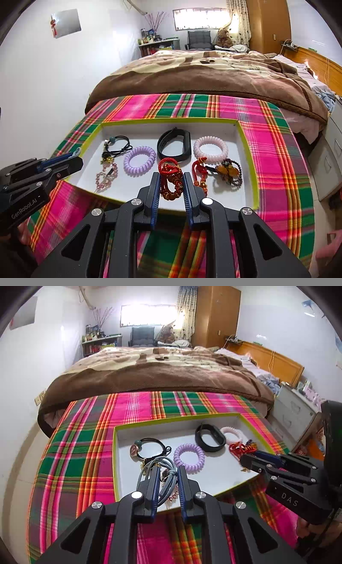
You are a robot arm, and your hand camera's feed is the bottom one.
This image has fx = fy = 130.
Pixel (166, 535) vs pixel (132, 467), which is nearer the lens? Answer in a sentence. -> The nearer one is pixel (166, 535).
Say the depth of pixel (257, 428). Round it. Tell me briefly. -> About 30 cm from the camera.
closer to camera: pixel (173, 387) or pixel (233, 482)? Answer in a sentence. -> Pixel (233, 482) is closer to the camera.
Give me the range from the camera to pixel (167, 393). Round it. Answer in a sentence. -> It's 38 cm away.
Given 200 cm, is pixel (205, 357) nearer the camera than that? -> yes
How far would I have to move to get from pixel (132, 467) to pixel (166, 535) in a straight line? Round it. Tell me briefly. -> Roughly 11 cm.
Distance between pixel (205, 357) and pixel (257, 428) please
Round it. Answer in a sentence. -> I'd say 103 cm.
